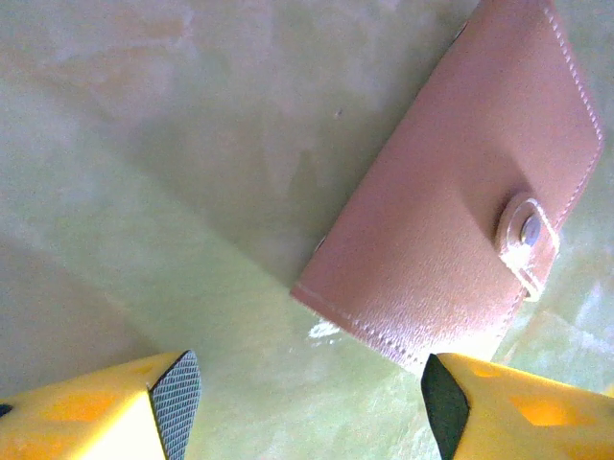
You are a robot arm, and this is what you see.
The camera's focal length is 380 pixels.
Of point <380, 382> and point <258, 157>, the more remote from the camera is point <380, 382>.
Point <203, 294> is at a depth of 9.3 centimetres.
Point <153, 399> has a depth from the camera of 6.9 centimetres.
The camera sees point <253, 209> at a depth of 9.6 centimetres.
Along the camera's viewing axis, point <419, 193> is 9.7 centimetres out.
